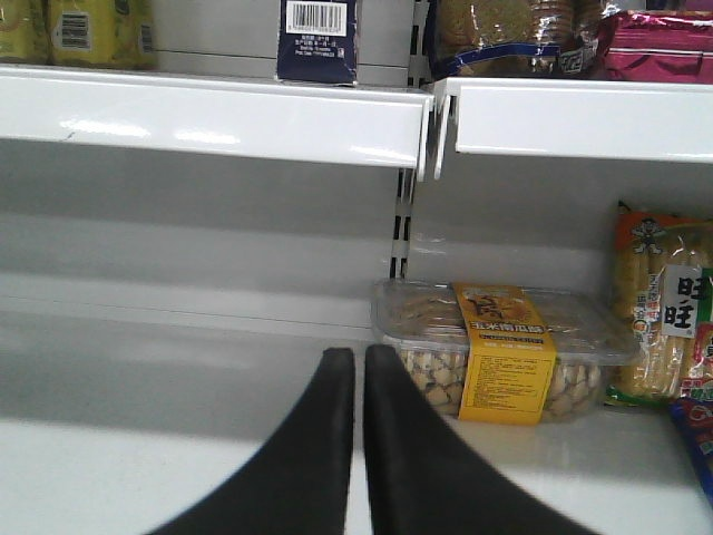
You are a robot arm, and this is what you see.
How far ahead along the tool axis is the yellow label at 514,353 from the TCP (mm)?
approx. 302 mm
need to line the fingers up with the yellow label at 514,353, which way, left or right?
right
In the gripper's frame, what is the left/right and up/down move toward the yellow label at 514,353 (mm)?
right: 139 mm, down: 181 mm
